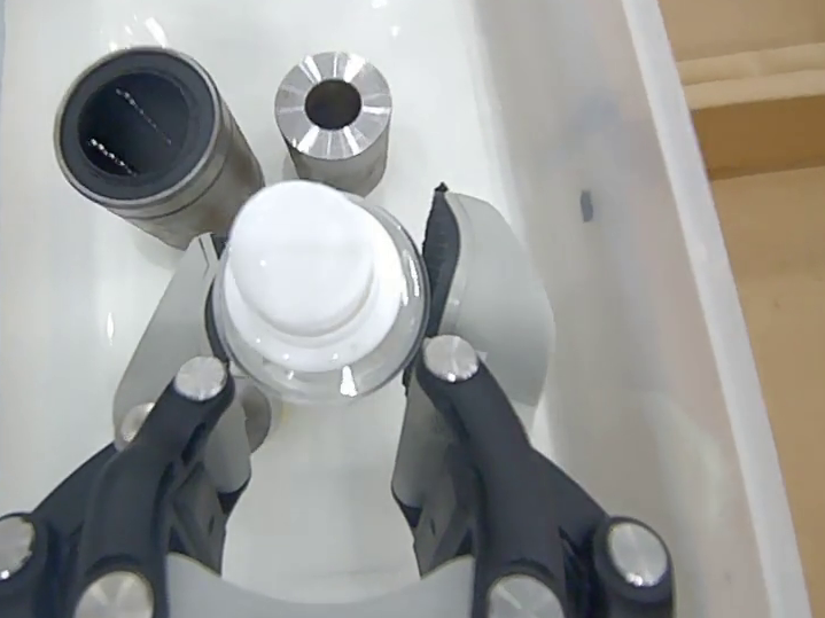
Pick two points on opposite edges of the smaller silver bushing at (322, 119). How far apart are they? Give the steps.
Actual span: about 3.7 cm
Endpoints: (275, 113), (387, 128)
Apparent span = sqrt((387 - 275)^2 + (128 - 113)^2) = 113 px
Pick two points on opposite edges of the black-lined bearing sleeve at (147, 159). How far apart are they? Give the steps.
Actual span: about 4.8 cm
Endpoints: (106, 209), (212, 80)
Apparent span = sqrt((212 - 106)^2 + (209 - 80)^2) = 167 px
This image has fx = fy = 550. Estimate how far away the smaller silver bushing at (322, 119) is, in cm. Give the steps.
Distance from the camera = focal length * actual span / apparent span = 550 * 3.7 / 113 = 18.0 cm
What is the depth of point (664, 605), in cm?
6.4
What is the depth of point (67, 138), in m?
0.161
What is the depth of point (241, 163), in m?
0.185
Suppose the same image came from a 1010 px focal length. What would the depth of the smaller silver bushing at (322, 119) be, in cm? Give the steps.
Distance from the camera = focal length * actual span / apparent span = 1010 * 3.7 / 113 = 33.1 cm
